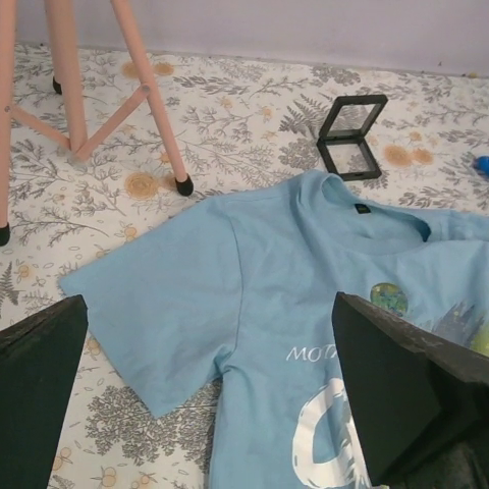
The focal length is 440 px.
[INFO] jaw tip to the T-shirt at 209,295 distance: 12 inches.
